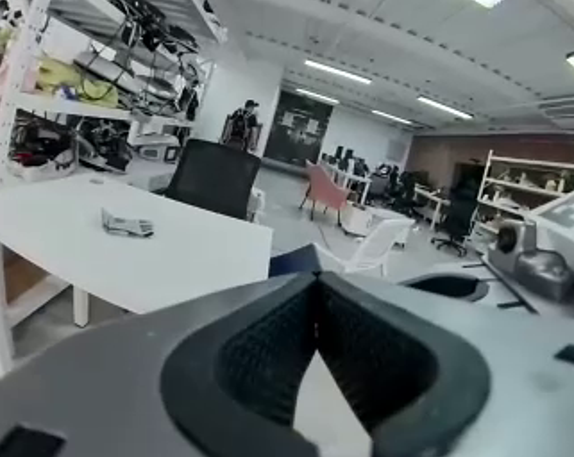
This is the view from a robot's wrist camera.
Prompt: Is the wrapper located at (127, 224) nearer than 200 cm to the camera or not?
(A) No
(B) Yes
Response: B

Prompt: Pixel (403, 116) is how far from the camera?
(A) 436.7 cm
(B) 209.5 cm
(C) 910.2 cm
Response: A

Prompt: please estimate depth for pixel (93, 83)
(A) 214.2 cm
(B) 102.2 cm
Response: B

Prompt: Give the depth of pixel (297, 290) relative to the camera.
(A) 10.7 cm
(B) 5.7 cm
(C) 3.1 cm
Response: A

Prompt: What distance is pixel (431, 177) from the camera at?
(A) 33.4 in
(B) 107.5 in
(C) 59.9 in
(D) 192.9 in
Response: D

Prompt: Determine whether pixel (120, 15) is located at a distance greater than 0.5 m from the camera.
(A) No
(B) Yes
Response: B

